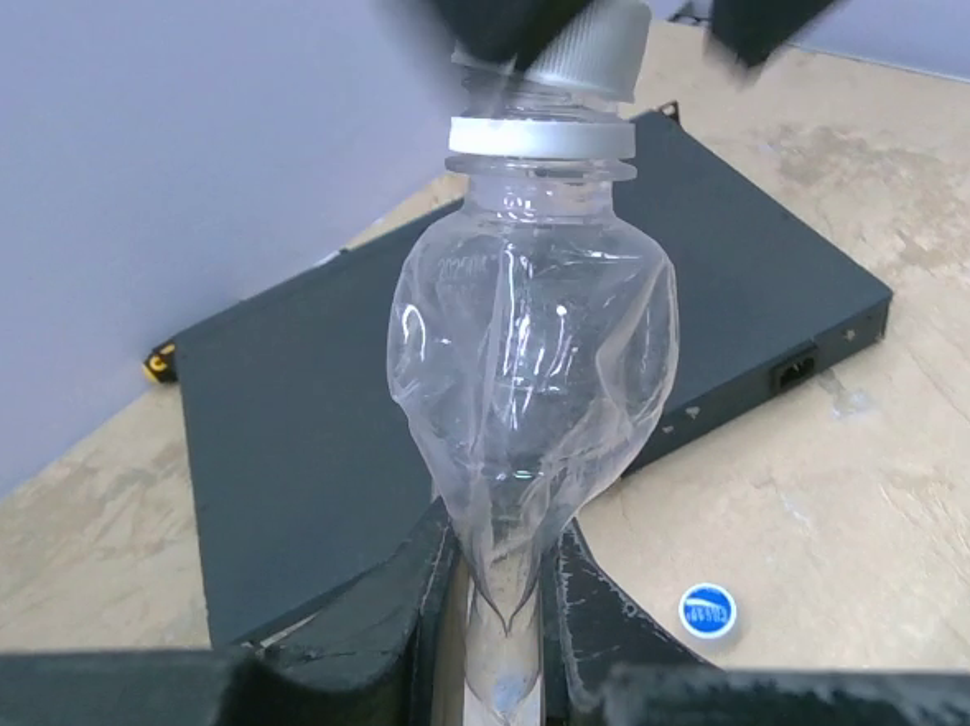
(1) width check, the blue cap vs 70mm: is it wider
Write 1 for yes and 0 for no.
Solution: 0
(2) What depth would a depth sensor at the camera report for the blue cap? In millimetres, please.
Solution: Approximately 366mm.
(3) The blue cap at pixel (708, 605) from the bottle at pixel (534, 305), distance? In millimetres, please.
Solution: roughly 295mm
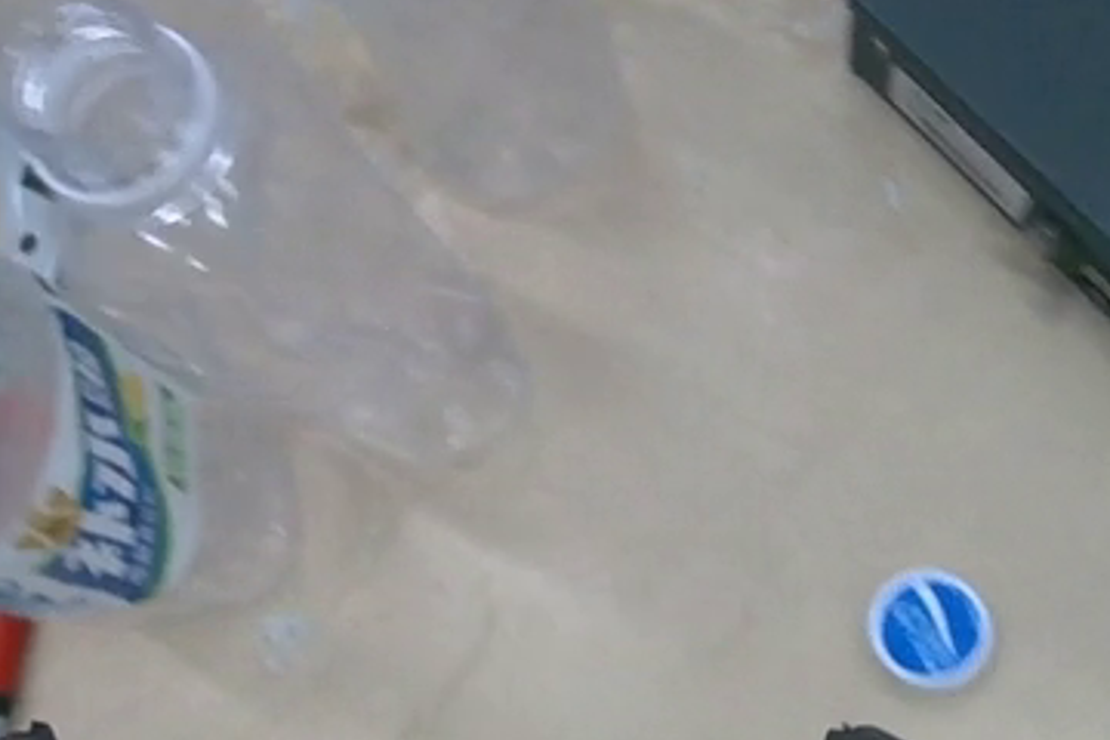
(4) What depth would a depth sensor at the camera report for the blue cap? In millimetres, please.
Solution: Approximately 334mm.
